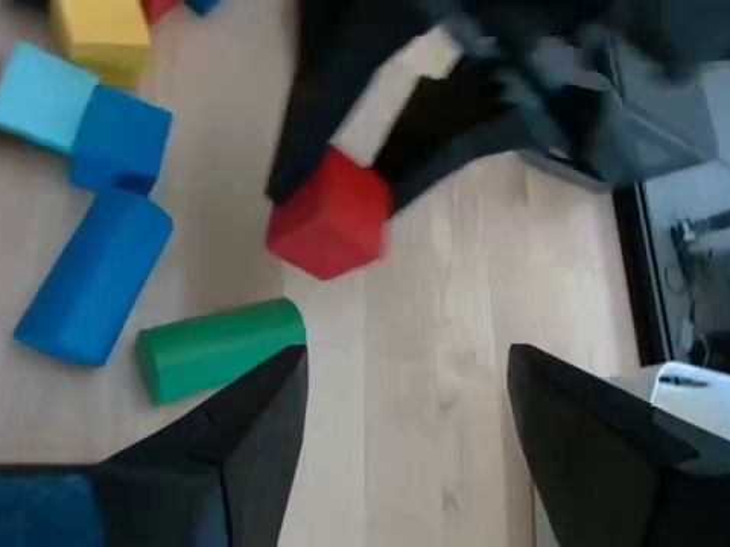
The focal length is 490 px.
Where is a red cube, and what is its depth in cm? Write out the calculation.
Location: (326, 230)
Opposite edges: (297, 266), (377, 177)
Span in pixels = √((377 - 297)² + (266 - 177)²) = 120 px
Physical span ≈ 4.1 cm
Distance = focal length · physical span / span in pixels = 490 · 4.1 / 120 = 16.7 cm
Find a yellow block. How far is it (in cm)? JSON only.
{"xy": [99, 25], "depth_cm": 19.0}
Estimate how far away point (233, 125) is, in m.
0.244
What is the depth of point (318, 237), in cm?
15.5
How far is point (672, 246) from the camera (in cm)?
214.1
